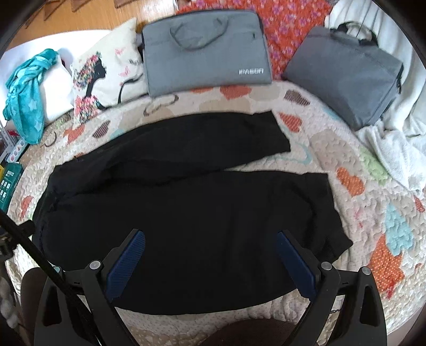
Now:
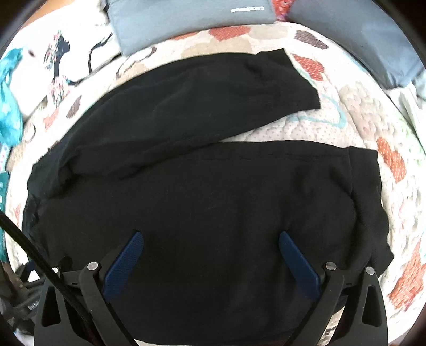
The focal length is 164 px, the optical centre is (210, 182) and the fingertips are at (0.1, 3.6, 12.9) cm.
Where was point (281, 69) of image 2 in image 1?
[267, 126]
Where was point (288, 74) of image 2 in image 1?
[271, 129]
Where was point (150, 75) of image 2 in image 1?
[176, 121]
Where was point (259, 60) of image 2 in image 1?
[253, 119]
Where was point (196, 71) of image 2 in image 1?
[210, 124]
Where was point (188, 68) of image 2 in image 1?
[204, 119]
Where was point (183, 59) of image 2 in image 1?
[201, 112]
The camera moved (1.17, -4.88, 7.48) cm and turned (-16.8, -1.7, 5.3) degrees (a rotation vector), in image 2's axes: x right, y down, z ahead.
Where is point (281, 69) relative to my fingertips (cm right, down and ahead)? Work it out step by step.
Match in image 1: (267, 126)
Lens distortion: too large to triangulate
Estimated depth: about 14.1 cm
Right of the camera: about 8.1 cm
Down from the camera: about -12.9 cm
Offset = (right, down, depth) - fingertips = (8.1, -12.9, 14.1) - (0.1, 3.6, 12.9) = (8.0, -16.5, 1.2) cm
Is that point where the fingertips would close? no
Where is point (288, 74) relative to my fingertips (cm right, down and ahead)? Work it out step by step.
Match in image 1: (271, 129)
Lens distortion: too large to triangulate
Estimated depth: about 13.7 cm
Right of the camera: about 8.7 cm
Down from the camera: about -12.1 cm
Offset = (right, down, depth) - fingertips = (8.7, -12.1, 13.7) - (0.1, 3.6, 12.9) = (8.6, -15.7, 0.8) cm
Is that point where the fingertips would close? no
